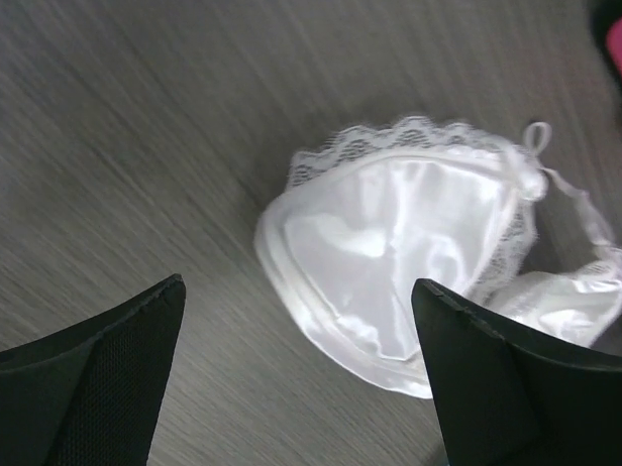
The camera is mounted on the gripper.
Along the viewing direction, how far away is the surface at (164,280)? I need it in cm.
13.5 cm

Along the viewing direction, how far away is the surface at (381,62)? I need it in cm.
21.9 cm

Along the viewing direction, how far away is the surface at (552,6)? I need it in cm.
25.0 cm

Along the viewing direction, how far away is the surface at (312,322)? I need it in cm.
21.4 cm

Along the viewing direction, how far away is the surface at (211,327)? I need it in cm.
22.4 cm

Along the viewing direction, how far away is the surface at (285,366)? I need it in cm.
24.8 cm

